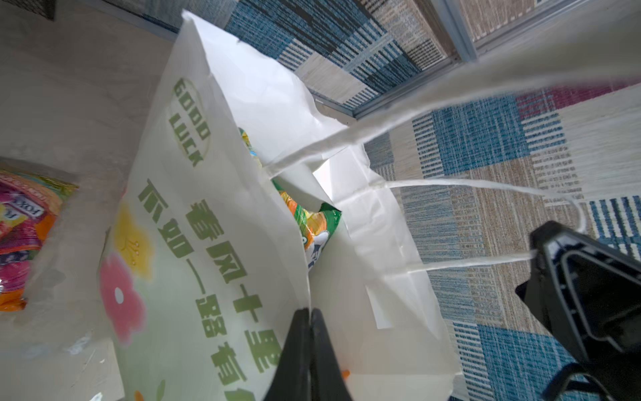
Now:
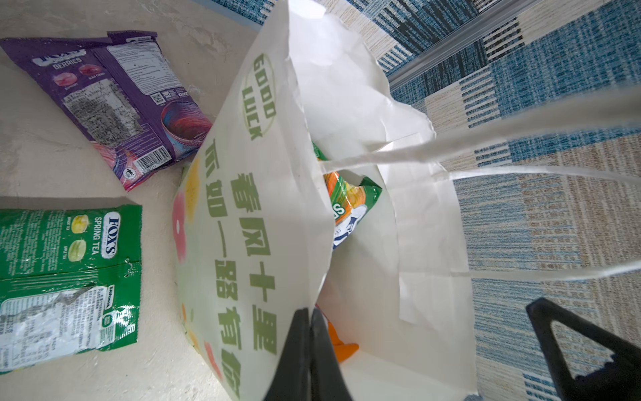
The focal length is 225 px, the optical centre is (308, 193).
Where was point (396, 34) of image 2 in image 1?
[366, 81]
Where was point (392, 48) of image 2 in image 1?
[362, 90]
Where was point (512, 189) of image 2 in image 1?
[445, 194]
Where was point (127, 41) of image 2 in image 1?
hidden
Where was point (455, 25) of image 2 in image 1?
[407, 77]
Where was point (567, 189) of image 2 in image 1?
[475, 194]
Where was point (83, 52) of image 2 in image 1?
hidden
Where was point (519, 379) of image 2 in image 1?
[451, 326]
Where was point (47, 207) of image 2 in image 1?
hidden
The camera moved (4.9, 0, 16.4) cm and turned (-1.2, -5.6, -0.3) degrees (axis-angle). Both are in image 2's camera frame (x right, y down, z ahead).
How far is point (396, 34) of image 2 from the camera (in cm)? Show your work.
In image 1: (366, 81)
Lens distortion: small, but non-square pixels can throw off triangulation
Depth by eye ~ 52.9 cm
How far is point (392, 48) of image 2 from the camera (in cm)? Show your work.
In image 1: (362, 90)
Lens distortion: small, but non-square pixels can throw off triangulation
Depth by eye ~ 56.7 cm
